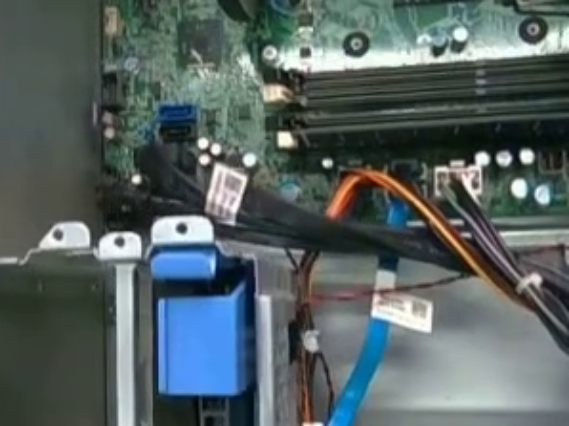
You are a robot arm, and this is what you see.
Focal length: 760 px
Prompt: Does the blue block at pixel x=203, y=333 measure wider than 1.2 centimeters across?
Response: yes

